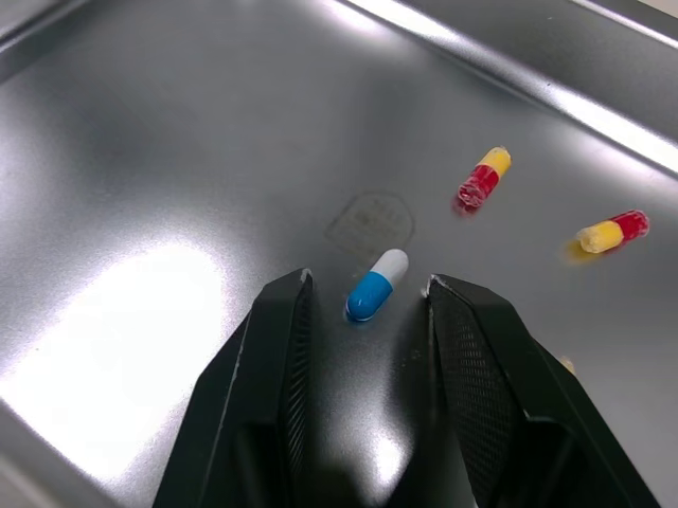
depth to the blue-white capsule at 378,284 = 0.10 meters
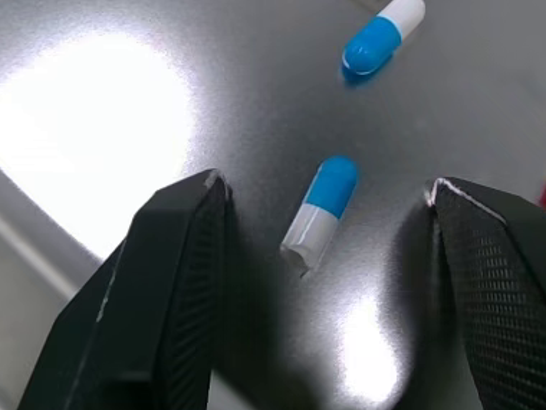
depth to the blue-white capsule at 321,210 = 0.10 meters
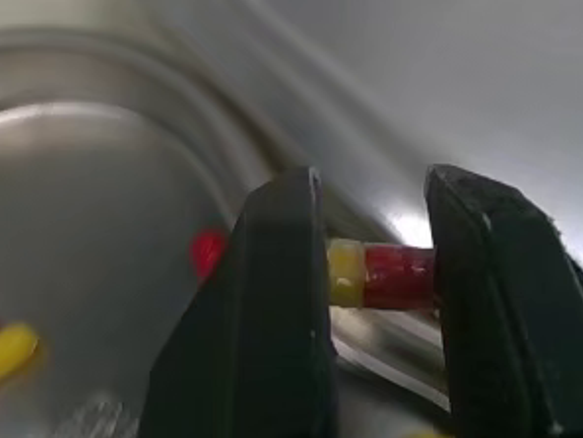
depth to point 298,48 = 0.17 meters
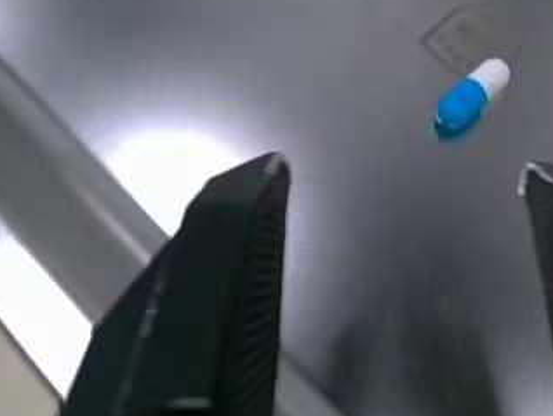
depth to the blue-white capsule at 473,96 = 0.14 meters
